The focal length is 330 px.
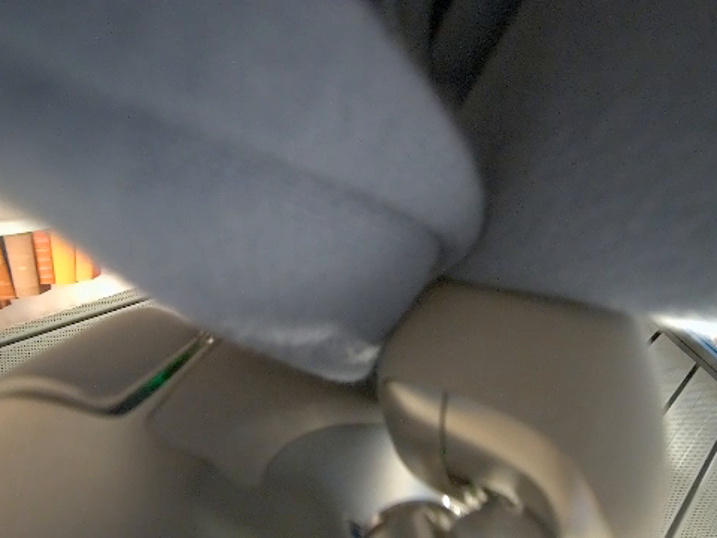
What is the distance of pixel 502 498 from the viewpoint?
0.05 m

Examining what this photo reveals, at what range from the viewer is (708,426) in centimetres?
143.9

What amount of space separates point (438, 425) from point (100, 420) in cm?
5.3

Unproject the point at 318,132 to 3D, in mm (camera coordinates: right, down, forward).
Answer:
(-6, -18, 49)

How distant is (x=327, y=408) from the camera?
0.06 m

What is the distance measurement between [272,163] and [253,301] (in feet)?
0.07

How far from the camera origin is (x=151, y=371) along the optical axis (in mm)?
59

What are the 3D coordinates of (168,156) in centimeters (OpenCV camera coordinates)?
(-2.7, -1.4, 4.7)

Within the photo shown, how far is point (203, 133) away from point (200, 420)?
0.04 metres

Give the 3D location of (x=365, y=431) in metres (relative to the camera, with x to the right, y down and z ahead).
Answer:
(0.001, 0.029, 0.064)

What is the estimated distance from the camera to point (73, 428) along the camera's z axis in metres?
0.05

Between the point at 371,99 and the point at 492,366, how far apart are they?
0.04 m

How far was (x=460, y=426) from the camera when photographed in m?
0.05

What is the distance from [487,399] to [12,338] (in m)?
1.61

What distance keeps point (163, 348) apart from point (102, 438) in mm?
16

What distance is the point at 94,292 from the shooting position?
1.593 ft

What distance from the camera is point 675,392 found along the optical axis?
1.54m

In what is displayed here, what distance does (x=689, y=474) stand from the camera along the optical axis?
1.28m
